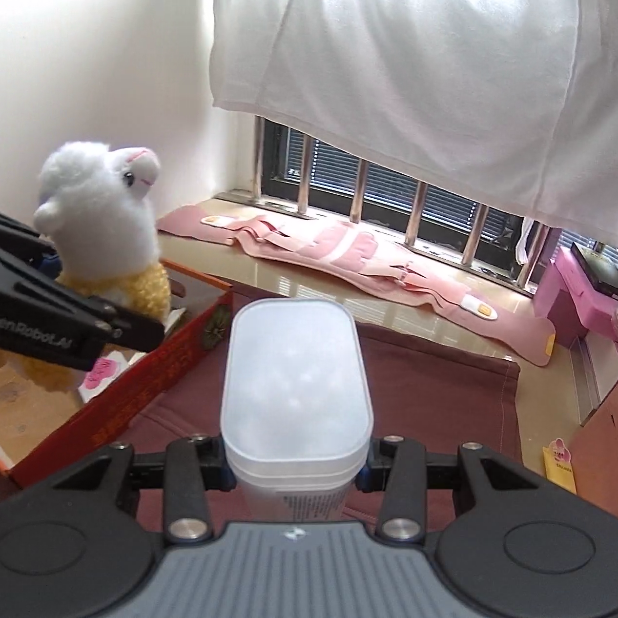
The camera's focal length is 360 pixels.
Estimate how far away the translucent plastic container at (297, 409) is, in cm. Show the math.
Actual size ≈ 3.8 cm
Edges: (221, 410), (371, 410)
Size in the image = 371 - 221 = 150 px
Depth = focal length * actual size / size in the image = 360 * 3.8 / 150 = 9.1 cm
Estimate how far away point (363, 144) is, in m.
0.612
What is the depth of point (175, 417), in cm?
35.7
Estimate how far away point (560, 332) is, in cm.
51.9
